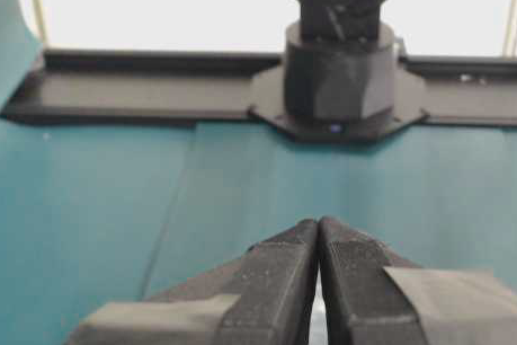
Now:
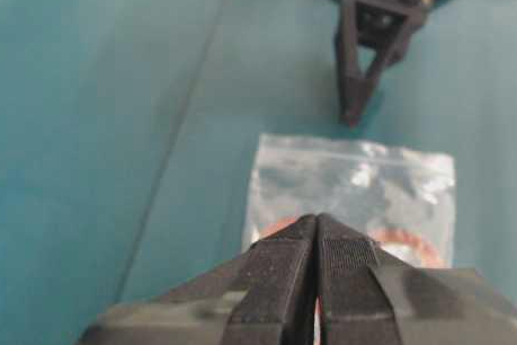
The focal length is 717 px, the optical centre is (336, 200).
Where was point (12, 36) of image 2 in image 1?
out of view
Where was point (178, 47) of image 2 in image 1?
[145, 204]
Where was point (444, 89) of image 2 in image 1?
[397, 216]
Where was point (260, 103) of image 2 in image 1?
[224, 244]
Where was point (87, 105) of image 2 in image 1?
[59, 262]
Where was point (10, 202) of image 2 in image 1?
out of view
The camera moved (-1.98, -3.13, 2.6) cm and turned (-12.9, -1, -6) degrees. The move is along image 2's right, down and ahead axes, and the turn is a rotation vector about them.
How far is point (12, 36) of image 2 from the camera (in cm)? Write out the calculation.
Same point in image 1: out of view, so can't triangulate
Depth by eye ≈ 63.0 cm
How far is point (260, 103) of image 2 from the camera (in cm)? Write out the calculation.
Same point in image 1: (224, 244)
Lens distortion: small
Corrected for the turn = (224, 244) rotated by (12.9, 1, 6) degrees = (240, 70)
Parallax in y = 70 - 103 = -33 px
Pixels from centre = 70 - 200 = -130 px
Depth = (focal length · move down - pixels from centre · move ahead) / parallax = (717 · (-3.13) - (-130) · 2.6) / (-33) = (-2244.21 - (-338)) / (-33) = -1906.21 / (-33) = 57.8 cm
